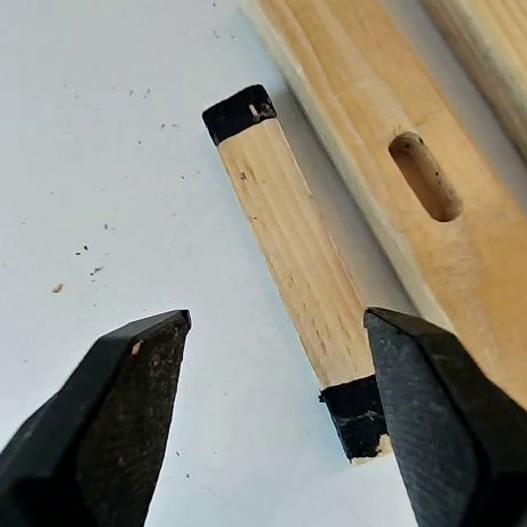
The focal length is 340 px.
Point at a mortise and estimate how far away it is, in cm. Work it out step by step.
Position in the image: (422, 172)
Opposite edges: (399, 136), (453, 220)
Size in the image = √((453 - 399)² + (220 - 136)²) = 100 px
Actual size ≈ 3.8 cm
Depth = focal length × actual size / size in the image = 340 × 3.8 / 100 = 12.9 cm
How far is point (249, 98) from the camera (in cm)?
14.3
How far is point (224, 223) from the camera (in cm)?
15.1
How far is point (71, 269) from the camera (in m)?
0.159
